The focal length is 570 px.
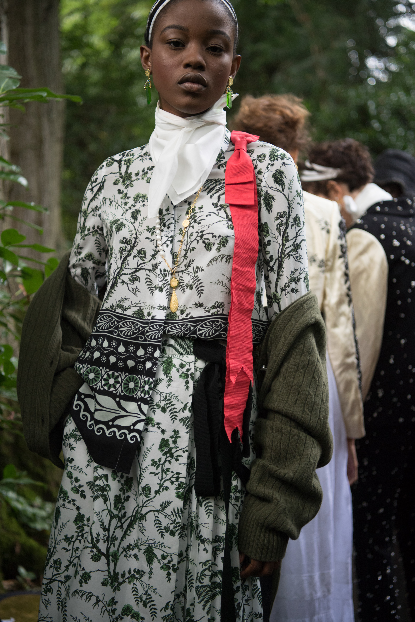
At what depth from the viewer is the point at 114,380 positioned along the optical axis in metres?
1.49

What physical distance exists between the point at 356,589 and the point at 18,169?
9.56ft

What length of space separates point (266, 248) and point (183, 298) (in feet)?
0.84

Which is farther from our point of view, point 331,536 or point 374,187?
point 374,187

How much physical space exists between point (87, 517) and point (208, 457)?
37cm

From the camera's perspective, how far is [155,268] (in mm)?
1510

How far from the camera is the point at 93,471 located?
1490 mm

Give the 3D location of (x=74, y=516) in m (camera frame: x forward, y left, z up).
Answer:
(1.50, 0.35, -0.54)

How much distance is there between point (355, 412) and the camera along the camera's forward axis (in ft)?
8.48

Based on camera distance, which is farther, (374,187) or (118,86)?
(118,86)

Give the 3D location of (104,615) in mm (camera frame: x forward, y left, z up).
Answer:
(1448, 260, -771)

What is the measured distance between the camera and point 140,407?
145cm

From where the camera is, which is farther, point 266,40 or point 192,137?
point 266,40

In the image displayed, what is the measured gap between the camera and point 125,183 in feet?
5.28

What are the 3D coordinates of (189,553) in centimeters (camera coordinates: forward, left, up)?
(143, 4, -61)

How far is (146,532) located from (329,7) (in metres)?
11.6

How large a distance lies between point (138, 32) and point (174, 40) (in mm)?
11110

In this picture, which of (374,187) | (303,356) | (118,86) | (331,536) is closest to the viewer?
(303,356)

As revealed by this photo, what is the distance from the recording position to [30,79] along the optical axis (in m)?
4.64

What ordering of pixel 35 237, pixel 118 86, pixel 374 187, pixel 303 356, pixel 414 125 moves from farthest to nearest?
pixel 118 86 → pixel 414 125 → pixel 35 237 → pixel 374 187 → pixel 303 356

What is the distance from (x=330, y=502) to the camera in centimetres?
244

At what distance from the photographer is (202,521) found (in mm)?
1420

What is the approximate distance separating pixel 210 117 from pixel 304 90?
9743 mm
